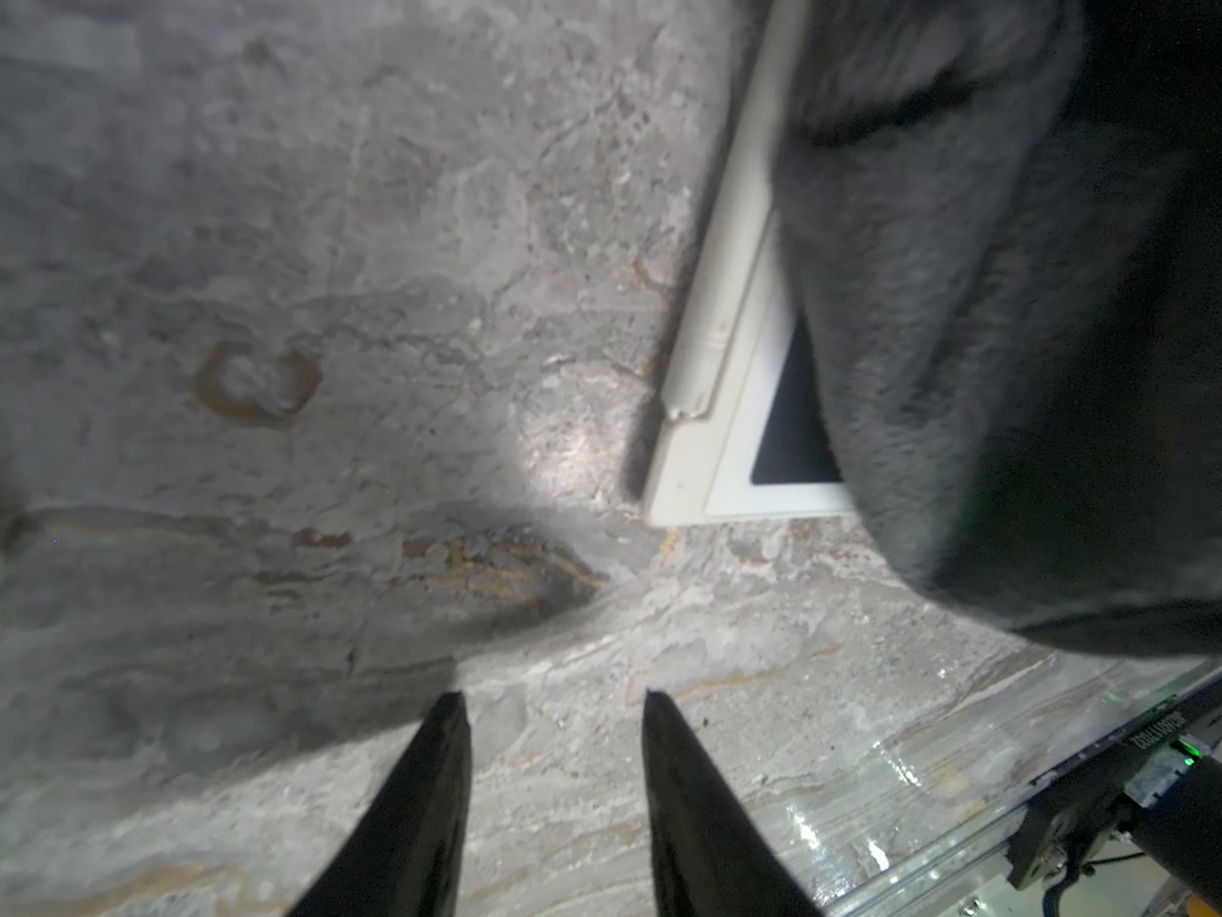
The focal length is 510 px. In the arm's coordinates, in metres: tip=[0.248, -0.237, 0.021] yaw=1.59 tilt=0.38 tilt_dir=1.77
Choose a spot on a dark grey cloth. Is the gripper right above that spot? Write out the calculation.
Dark grey cloth: pixel (1038, 176)
Going straight down, the gripper lands at: (538, 677)
Error right in the picture ≈ 0.056 m
Error up in the picture ≈ 0.086 m
Picture right, in the arm's axes = (cos(yaw), sin(yaw)) = (cos(1.59), sin(1.59)) = (-0.019, 1.000)
Picture up, in the arm's axes = (-sin(yaw), cos(yaw)) = (-1.000, -0.019)
Move = error right · picture right + error up · picture up = 0.056 · (-0.019, 1.000) + 0.086 · (-1.000, -0.019) = (-0.087, 0.054) m
New position = tip + move = (0.248, -0.237) + (-0.087, 0.054) = (0.161, -0.183) m
Distance to move = √((-0.087)² + 0.054²) = 0.102 m
Lined up (within 0.02 m)? 0.102 ≥ 0.02, so no
